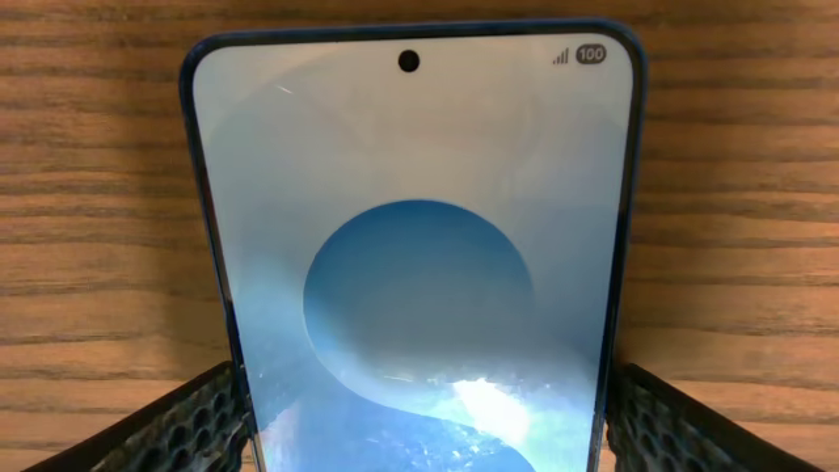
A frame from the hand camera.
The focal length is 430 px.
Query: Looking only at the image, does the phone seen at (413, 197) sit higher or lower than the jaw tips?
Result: Higher
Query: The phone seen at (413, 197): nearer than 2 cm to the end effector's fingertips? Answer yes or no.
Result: No
